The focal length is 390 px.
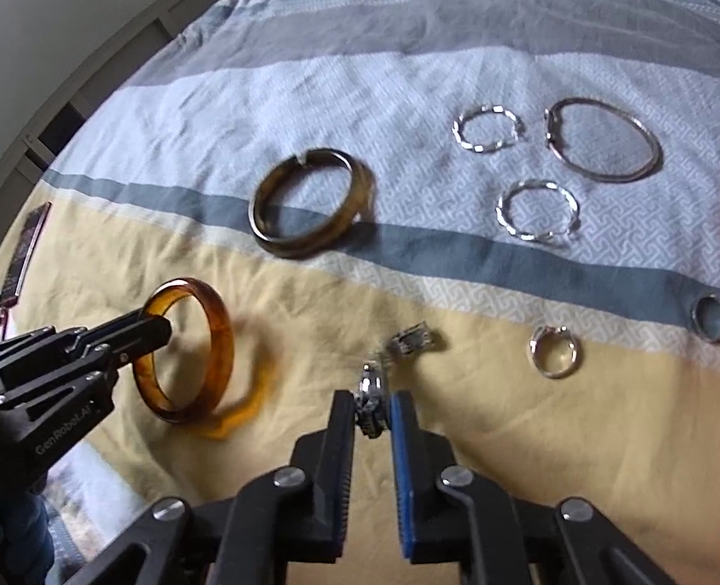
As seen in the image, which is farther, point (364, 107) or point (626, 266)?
point (364, 107)

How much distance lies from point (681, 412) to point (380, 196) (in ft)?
0.581

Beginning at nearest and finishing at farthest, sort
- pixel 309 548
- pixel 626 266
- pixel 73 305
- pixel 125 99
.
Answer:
1. pixel 309 548
2. pixel 626 266
3. pixel 73 305
4. pixel 125 99

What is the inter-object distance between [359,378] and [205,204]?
0.178 m

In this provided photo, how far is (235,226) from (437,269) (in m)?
0.134

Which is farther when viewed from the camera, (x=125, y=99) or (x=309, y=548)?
(x=125, y=99)

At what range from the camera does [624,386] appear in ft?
0.388

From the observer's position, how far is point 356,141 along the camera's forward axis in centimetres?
23.6

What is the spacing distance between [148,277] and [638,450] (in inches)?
11.42

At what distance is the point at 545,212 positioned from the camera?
0.168 meters

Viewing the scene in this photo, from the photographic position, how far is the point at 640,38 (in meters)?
0.201

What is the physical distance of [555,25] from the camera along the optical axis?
0.242 metres

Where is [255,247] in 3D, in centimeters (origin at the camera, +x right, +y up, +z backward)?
(-6.1, 2.7, -22.4)

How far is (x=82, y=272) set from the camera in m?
0.290

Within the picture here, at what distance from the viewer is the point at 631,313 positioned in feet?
0.425

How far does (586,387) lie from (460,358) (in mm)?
52

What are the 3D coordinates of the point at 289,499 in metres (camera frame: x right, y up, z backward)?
(-0.014, -0.041, -0.069)

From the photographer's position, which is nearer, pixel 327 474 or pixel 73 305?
pixel 327 474

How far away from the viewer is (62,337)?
17.0 centimetres

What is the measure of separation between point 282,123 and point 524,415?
26.1 cm

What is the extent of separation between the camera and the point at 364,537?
4.93 inches

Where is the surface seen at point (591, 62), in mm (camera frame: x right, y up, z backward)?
(160, 162, -205)

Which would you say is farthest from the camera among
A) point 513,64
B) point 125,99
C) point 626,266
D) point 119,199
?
point 125,99
